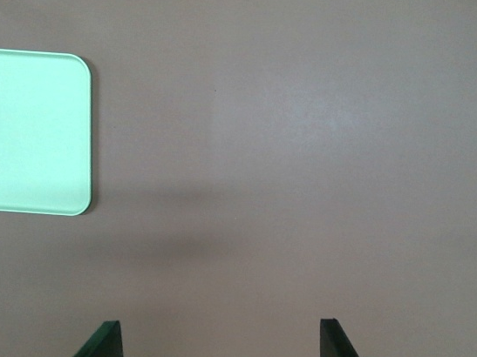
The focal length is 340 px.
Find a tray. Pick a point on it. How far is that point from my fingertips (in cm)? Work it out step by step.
Where the fingertips would meet: pixel (221, 325), depth ≈ 16.4 cm
Tray: pixel (25, 98), depth ≈ 55.5 cm
Ahead = object depth - fingertip depth = 55.5 - 16.4 = 39.1 cm
Right of the fingertips ≈ -35.1 cm
Down from the fingertips ≈ -23.2 cm
Total distance = sqrt(ahead^2 + right^2 + down^2) = sqrt(39.1^2 + (-35.1)^2 + (-23.2)^2) = 57.4 cm
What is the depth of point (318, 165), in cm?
56.6
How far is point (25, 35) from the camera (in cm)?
54.1
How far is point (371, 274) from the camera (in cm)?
59.7
